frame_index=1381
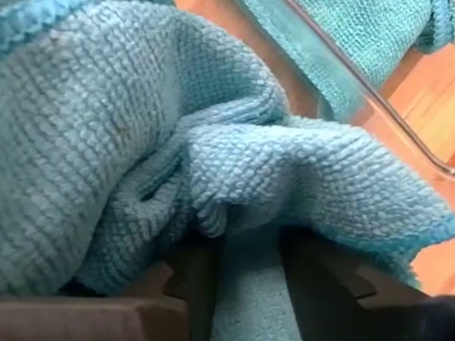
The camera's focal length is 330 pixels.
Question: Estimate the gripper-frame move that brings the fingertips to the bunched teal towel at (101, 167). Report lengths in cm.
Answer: left by 3.8, up by 3.2 and back by 2.5

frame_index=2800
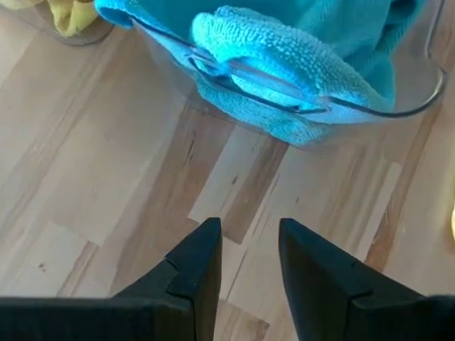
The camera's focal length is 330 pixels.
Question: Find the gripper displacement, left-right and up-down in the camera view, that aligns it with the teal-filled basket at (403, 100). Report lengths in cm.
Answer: right by 13.6 and up by 2.5

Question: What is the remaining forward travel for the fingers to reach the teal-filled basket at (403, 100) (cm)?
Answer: 17.5

